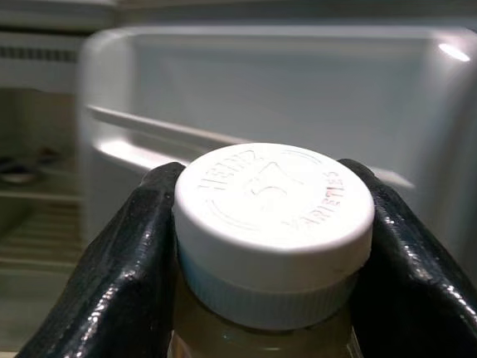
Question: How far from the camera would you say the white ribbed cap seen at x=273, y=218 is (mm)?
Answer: 59 millimeters.

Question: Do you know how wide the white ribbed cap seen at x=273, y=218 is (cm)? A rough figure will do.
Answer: 4 centimeters.

